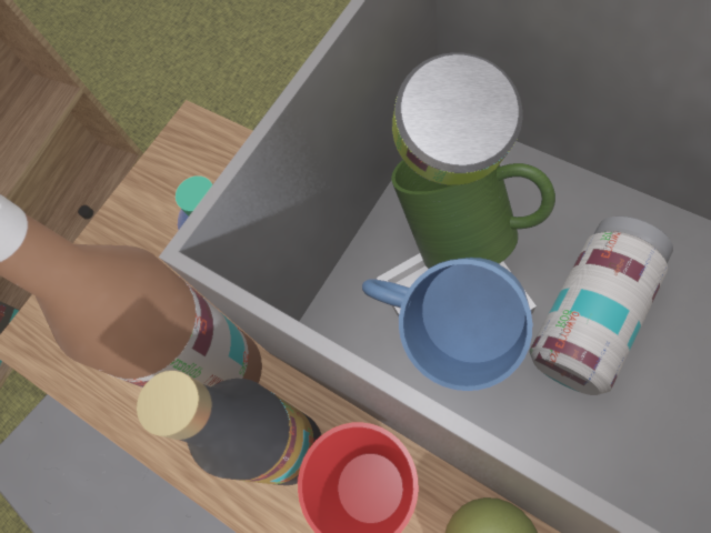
the bottle at <230, 426> depth (from camera):
312 mm.
measured depth of the mug at <468, 213>:
426 mm.
excess range of the spot at <181, 20> relative to the spot at <639, 245>:
1552 mm.
sensor-to-jar at <602, 305> distance:
426 mm.
far object the spot at <490, 44> vs the spot at <607, 506>:
The spot at <490, 44>.
the spot at <278, 295> depth:
456 mm.
